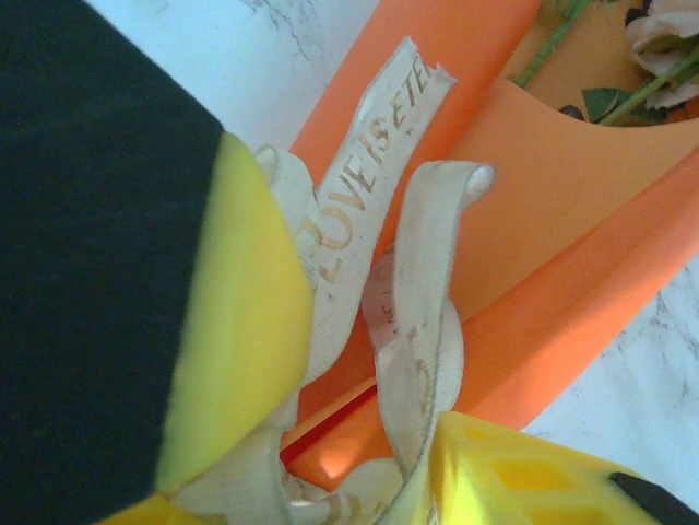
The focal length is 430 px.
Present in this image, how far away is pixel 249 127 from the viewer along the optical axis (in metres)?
0.203

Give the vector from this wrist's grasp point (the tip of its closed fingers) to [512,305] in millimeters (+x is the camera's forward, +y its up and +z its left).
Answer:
(21, 25, -43)

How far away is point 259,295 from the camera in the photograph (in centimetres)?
4.7

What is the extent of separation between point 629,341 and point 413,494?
18.0 cm

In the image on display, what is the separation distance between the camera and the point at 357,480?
86 millimetres

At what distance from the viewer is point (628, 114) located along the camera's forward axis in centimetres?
20.9

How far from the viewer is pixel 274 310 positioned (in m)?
0.052

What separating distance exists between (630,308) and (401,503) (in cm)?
7.5

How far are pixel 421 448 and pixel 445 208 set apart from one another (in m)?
0.046

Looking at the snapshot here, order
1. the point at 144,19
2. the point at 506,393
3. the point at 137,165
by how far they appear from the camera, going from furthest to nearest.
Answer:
the point at 144,19, the point at 506,393, the point at 137,165

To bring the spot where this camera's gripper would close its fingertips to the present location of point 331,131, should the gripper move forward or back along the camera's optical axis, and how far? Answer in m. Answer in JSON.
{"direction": "forward", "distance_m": 0.060}

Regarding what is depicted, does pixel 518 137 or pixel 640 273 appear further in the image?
pixel 518 137

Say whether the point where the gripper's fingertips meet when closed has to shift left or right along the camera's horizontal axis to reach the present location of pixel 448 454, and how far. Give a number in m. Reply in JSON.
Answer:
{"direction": "right", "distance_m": 0.017}

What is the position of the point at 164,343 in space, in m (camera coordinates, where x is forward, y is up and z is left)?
(0.037, -0.007, 0.016)

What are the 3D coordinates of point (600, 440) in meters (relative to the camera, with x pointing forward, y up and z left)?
(0.197, -0.081, -0.116)

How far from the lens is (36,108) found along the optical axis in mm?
32

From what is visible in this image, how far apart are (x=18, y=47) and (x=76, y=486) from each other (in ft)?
0.110

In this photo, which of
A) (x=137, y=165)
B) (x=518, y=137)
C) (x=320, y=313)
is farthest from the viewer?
(x=518, y=137)

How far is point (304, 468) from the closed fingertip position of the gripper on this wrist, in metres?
0.025

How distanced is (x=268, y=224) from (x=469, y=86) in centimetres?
13.3

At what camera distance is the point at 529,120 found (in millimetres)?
165

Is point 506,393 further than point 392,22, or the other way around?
point 392,22

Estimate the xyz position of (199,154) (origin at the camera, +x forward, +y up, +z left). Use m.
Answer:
(0.042, 0.011, 0.015)

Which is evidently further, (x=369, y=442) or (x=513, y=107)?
(x=513, y=107)

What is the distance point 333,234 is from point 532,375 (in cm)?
6.2

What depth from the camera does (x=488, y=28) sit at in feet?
0.517

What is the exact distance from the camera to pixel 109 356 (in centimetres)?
3.4
